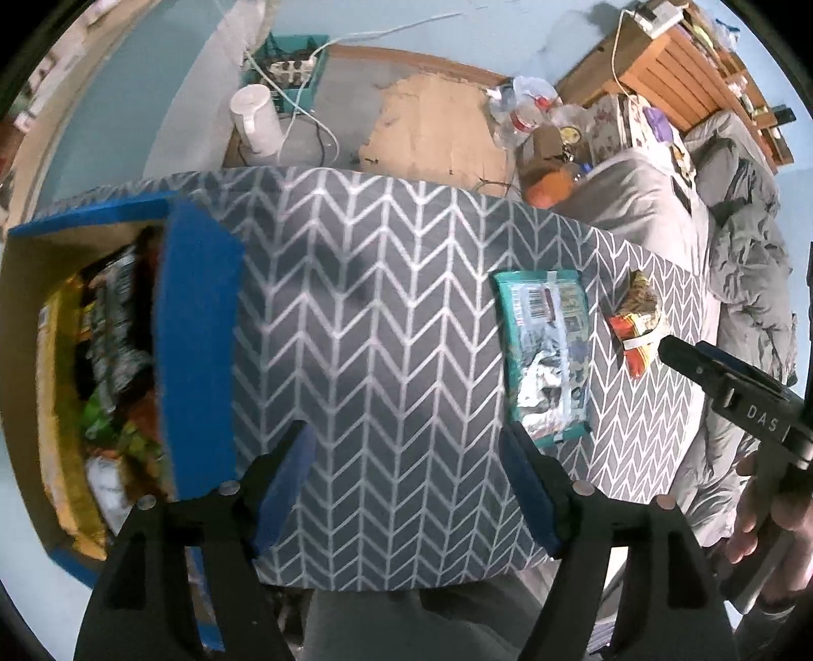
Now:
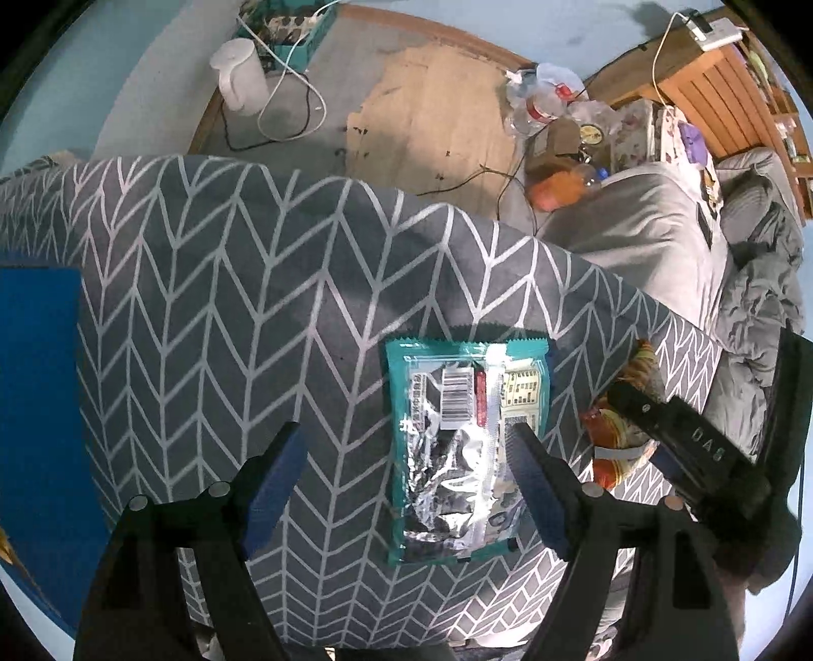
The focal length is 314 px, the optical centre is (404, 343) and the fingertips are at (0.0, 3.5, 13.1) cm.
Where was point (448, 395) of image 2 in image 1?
[532, 303]
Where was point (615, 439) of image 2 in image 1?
[634, 329]
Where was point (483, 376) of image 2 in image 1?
[548, 291]
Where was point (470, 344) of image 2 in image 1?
[536, 272]
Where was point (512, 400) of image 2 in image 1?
[566, 306]
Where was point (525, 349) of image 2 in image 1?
[566, 275]
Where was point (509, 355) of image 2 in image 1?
[559, 279]
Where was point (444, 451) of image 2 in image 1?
[537, 339]
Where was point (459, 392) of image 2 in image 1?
[537, 301]
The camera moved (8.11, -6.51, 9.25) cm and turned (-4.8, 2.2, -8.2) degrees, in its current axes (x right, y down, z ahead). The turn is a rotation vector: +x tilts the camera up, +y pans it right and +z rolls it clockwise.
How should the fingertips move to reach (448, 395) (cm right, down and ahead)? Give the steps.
Same point in image 1: (532, 303)
Lens distortion: small
Corrected for the turn = (532, 303) rotated by (4.8, -2.2, 8.2) degrees = (526, 295)
Parallax in y = 295 − 395 = -100 px
Pixels from centre = 295 − 343 = -48 px
Depth = (focal length × move down − pixels from centre × move ahead) ÷ parallax = (314 × (-6.51) − (-48) × 9.25) ÷ (-100) = (-2044.14 − (-444)) ÷ (-100) = -1600.14 ÷ (-100) = 16.0 cm
Right of the camera = (x − centre x) × depth ÷ focal length = (448 − 404) × 16.0 ÷ 314 = 2.2 cm
Down from the camera = (y − centre y) × depth ÷ focal length = (395 − 343) × 16.0 ÷ 314 = 2.6 cm
From the fingertips = (right, down, depth) − fingertips = (2.2, 2.6, 16.0) − (0.0, 3.5, 13.1) = (2.2, -0.9, 2.9) cm
Between the fingers? no
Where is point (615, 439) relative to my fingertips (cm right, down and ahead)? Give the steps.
Same point in image 1: (634, 329)
Lens distortion: too large to triangulate
Depth ≈ 16.5 cm
Right of the camera ≈ 13.9 cm
Down from the camera ≈ 6.3 cm
From the fingertips = (right, down, depth) − fingertips = (13.9, 6.3, 16.5) − (0.0, 3.5, 13.1) = (13.9, 2.8, 3.4) cm
Between the fingers? no
